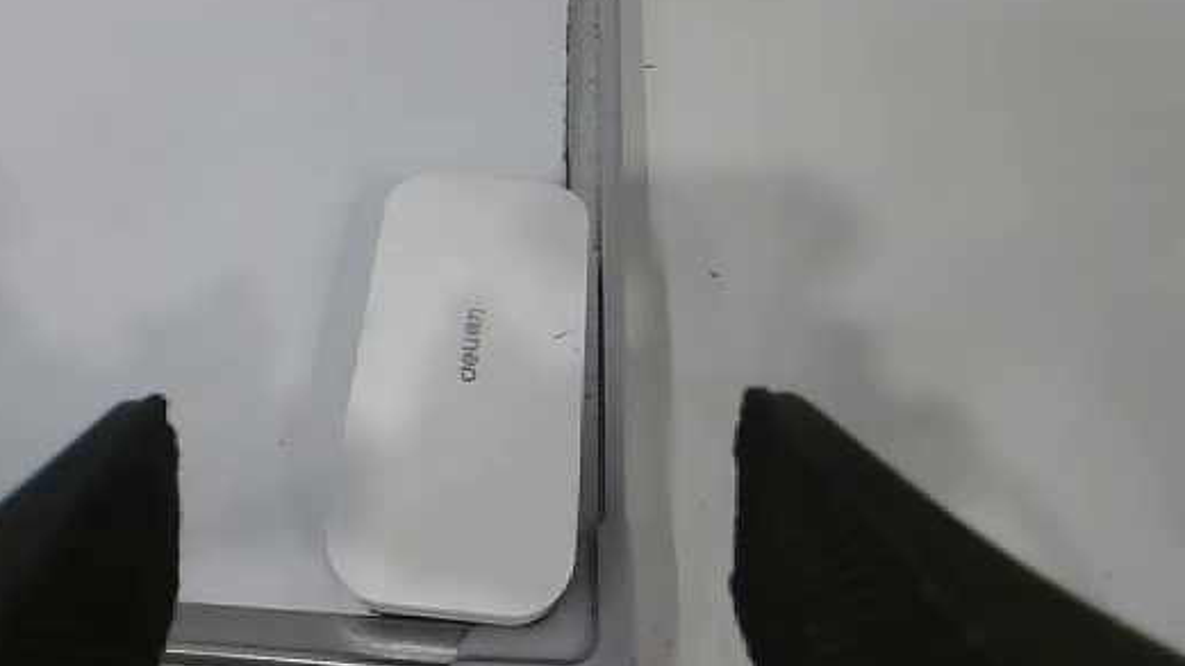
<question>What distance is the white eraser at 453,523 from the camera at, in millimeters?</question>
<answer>279</answer>
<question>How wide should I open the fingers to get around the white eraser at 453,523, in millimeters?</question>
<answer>61</answer>
